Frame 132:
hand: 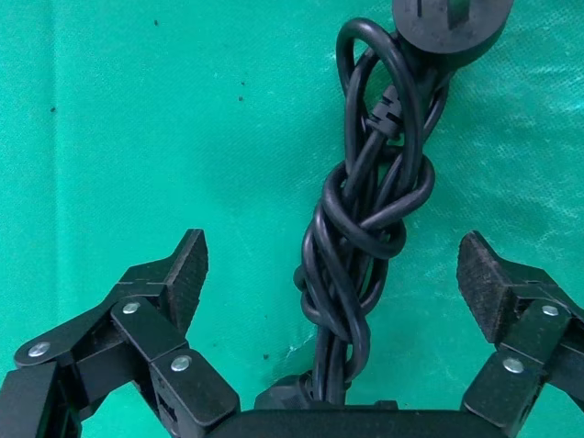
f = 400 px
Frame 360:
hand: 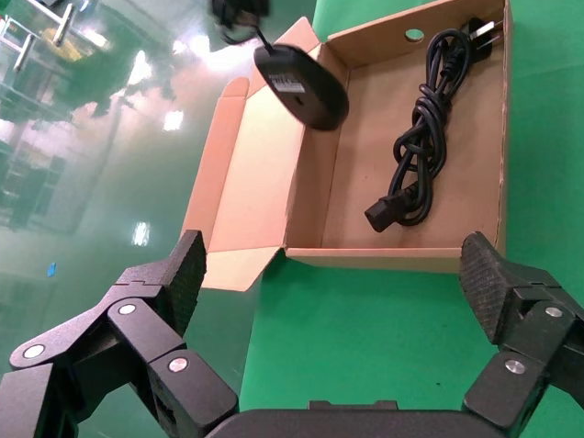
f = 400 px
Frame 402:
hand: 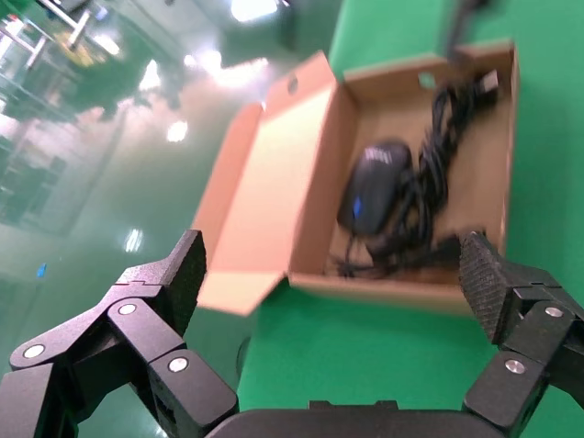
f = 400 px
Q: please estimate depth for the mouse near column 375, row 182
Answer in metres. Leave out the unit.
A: 0.404
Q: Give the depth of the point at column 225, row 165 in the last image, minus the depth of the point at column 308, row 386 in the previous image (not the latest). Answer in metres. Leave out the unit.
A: 0.212
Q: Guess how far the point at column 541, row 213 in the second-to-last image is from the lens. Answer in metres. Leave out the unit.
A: 0.297
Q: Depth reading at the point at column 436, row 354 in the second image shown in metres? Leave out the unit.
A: 0.309
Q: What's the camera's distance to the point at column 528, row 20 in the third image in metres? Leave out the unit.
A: 0.389
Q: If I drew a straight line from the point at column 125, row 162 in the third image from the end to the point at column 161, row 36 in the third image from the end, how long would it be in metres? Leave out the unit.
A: 0.056
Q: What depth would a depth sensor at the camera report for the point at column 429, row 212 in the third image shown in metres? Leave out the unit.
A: 0.361
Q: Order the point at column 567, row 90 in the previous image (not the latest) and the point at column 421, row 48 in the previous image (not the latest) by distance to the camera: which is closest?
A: point at column 567, row 90 in the previous image (not the latest)
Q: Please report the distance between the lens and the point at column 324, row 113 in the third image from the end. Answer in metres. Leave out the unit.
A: 0.153
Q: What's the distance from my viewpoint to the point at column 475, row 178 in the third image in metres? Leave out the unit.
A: 0.362
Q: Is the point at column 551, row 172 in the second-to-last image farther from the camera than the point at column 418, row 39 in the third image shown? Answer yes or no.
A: No
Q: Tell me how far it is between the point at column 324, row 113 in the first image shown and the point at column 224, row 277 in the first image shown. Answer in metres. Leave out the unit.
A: 0.085
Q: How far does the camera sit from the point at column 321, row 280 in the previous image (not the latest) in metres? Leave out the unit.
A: 0.393
